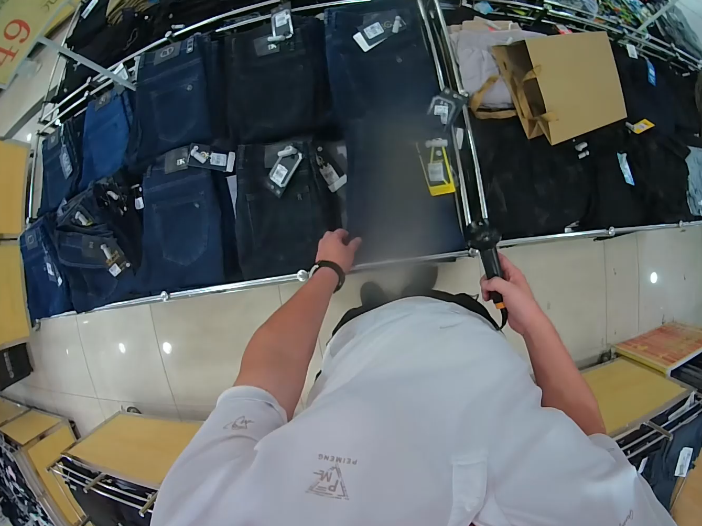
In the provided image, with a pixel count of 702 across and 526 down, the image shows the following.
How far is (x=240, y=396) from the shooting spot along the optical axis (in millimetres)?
300

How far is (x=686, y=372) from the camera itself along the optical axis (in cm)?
84.9

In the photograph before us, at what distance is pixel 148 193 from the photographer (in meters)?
0.72

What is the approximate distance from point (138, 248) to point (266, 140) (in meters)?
0.46

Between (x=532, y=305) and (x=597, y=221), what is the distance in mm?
491

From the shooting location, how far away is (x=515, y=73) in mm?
615

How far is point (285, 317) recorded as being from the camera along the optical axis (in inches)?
17.76

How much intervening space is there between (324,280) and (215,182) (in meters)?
0.40

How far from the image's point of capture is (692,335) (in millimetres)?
1053

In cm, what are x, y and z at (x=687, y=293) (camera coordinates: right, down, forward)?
(265.6, 22.4, 149.4)

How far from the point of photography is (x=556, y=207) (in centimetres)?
68.5

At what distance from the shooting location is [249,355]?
15.38 inches

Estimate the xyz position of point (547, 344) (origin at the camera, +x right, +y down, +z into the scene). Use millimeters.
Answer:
(299, 126, 420)

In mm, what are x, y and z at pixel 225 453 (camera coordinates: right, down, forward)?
(-102, 145, 206)

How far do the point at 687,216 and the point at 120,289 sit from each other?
1801 mm

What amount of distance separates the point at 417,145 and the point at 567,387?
0.54 metres

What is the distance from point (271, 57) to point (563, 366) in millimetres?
930

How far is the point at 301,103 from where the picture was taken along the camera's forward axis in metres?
0.70
